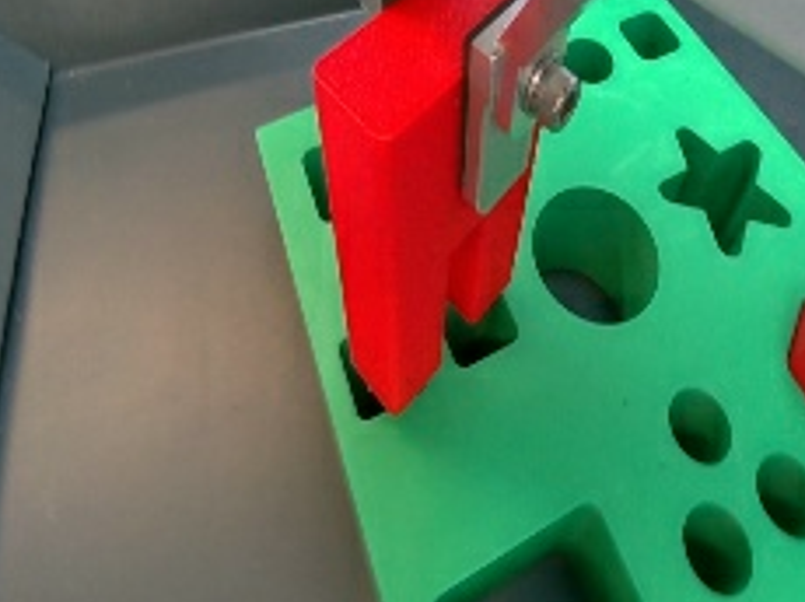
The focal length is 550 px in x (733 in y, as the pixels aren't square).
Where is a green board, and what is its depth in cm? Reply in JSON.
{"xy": [621, 474], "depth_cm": 18.7}
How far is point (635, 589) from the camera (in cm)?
17.1
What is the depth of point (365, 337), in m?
0.180
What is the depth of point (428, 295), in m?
0.168
